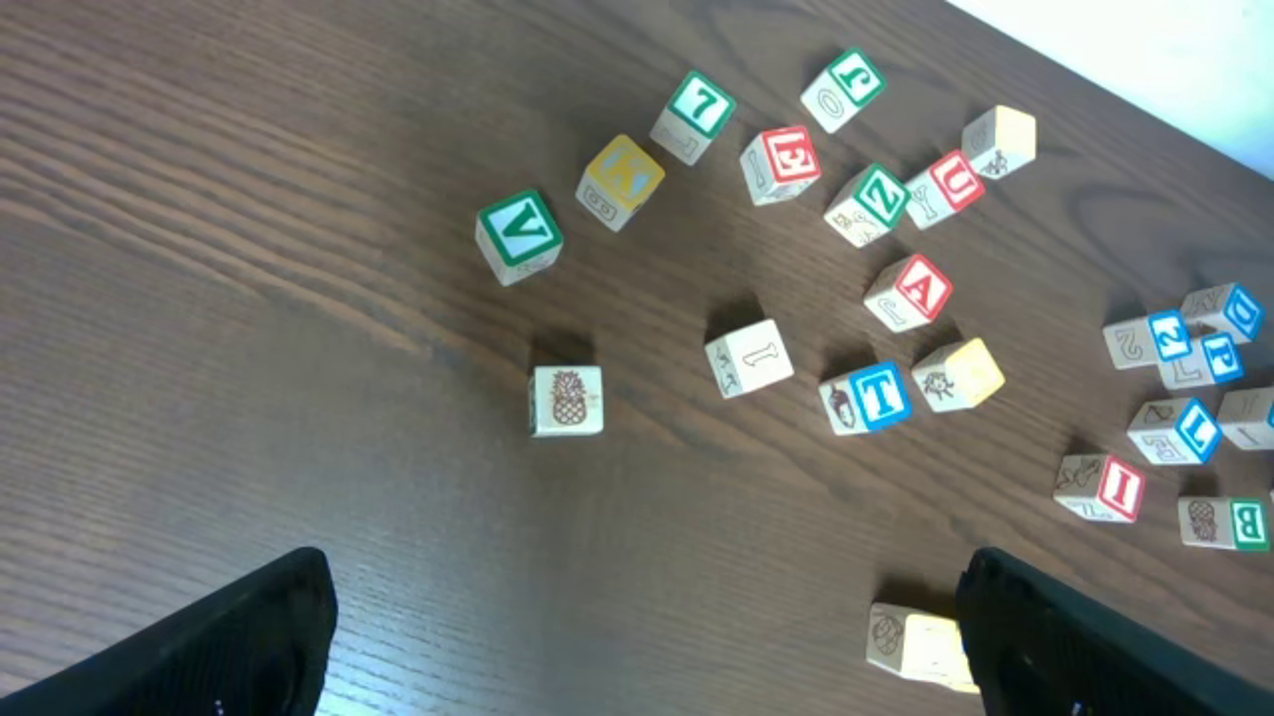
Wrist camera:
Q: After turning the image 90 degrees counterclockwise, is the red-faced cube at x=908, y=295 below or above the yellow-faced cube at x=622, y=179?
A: above
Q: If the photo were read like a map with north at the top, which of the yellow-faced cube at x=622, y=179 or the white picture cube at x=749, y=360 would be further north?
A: the yellow-faced cube
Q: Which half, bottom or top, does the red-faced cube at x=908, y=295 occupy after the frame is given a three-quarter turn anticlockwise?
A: bottom
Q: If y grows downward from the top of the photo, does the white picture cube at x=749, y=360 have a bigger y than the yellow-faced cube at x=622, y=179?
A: yes
